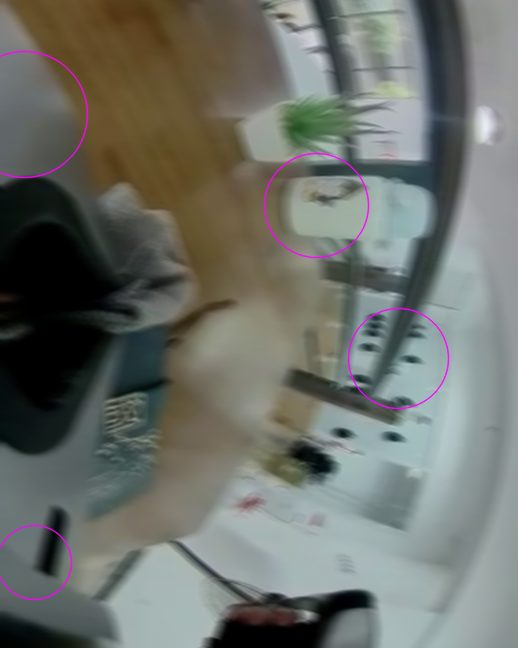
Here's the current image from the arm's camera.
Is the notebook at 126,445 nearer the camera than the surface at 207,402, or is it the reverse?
notebook at 126,445
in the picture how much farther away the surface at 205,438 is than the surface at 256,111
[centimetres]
7.4
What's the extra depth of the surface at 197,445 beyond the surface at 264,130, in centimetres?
8.3
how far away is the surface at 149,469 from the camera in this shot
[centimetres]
15.5
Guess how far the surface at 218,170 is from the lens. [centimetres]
15.7
